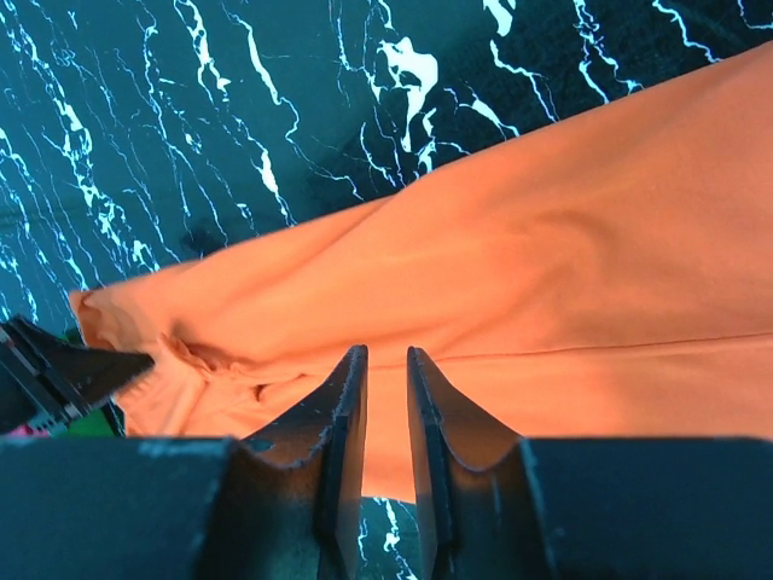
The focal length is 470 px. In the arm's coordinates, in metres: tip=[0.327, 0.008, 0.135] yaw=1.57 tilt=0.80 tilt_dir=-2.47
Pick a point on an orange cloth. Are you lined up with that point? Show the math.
Orange cloth: at (577, 268)
Where the gripper would land, going straight down: (510, 281)
Gap right in the picture ~ 0.031 m
Gap up in the picture ~ 0.010 m
Picture right, in the arm's axes = (cos(yaw), sin(yaw)) = (cos(1.57), sin(1.57)) = (0.001, 1.000)
Picture up, in the arm's axes = (-sin(yaw), cos(yaw)) = (-1.000, 0.001)
Move = gap right * picture right + gap up * picture up = 0.031 * (0.001, 1.000) + 0.010 * (-1.000, 0.001) = (-0.010, 0.031) m
New position = tip + move = (0.327, 0.008) + (-0.010, 0.031) = (0.317, 0.039) m
Distance to move = sqrt((-0.010)**2 + 0.031**2) = 0.033 m
Lined up (within 0.02 m)? 0.033 >= 0.02, so no
